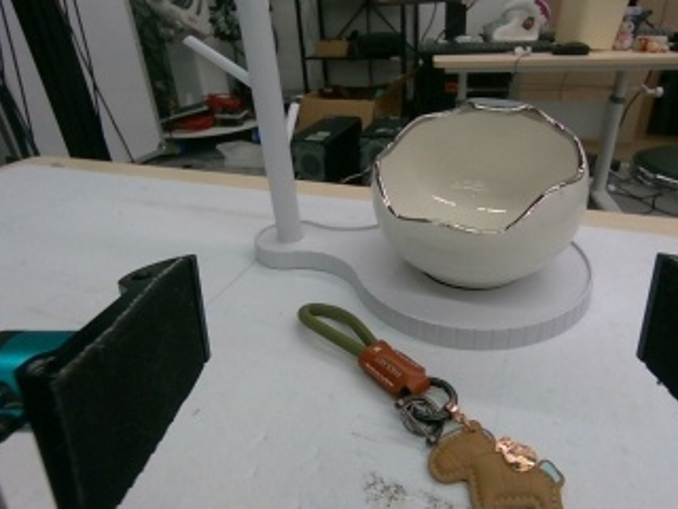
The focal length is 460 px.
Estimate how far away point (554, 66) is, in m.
1.322
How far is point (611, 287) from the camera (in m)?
0.325
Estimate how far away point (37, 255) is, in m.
0.395
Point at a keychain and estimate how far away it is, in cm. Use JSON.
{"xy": [513, 480], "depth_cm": 19.6}
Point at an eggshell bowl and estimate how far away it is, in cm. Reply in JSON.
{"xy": [479, 172], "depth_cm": 34.4}
